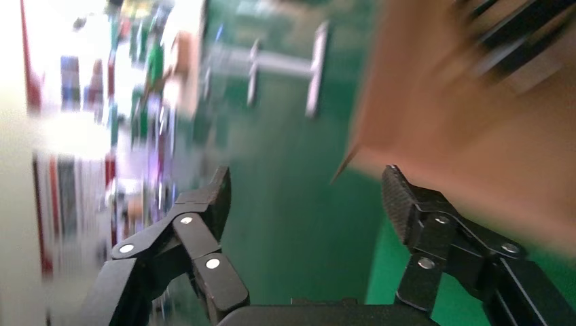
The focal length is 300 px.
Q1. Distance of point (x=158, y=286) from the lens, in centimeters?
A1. 10.7 cm.

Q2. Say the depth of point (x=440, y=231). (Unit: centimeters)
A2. 10.6 cm.

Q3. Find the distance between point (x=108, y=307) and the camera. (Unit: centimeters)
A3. 7.7 cm.

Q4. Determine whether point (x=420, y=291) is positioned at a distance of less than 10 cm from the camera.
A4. Yep.

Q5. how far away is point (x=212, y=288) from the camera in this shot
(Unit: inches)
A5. 3.2 in.

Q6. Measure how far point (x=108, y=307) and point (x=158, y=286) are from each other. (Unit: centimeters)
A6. 3.2 cm.

